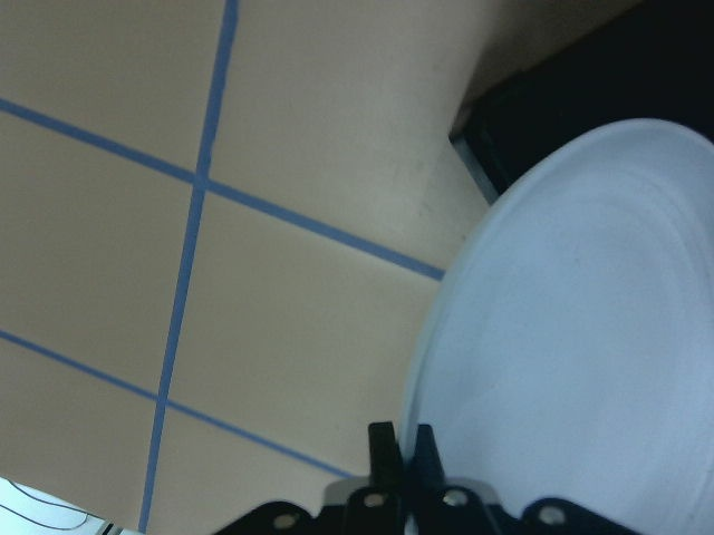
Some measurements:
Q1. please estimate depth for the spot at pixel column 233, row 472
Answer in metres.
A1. 0.512 m

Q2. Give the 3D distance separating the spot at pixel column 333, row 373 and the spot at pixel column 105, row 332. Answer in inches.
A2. 8.3 in

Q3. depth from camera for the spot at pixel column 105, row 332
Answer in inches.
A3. 18.2 in

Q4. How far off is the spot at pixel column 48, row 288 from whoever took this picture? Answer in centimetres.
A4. 45.2 cm

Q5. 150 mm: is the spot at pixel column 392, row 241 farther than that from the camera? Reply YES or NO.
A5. YES

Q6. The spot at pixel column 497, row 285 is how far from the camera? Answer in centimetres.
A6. 20.1 cm

